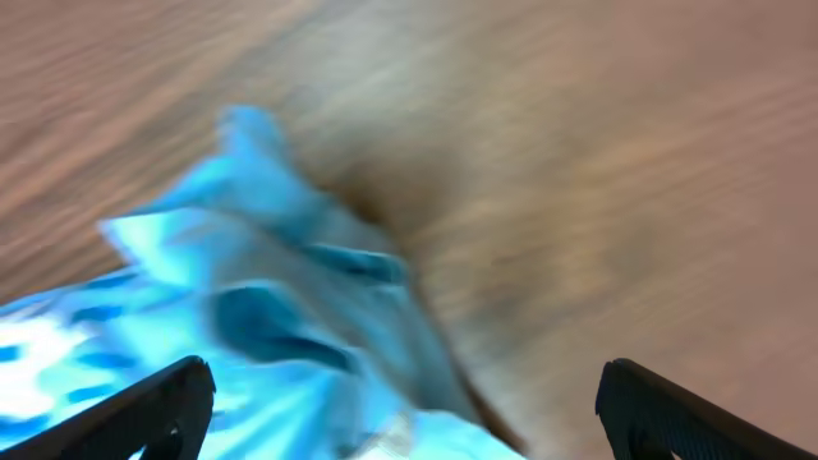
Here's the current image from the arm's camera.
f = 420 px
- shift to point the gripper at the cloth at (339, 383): Left 2.6 cm; down 5.3 cm.
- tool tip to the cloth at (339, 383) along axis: 5.1 cm.
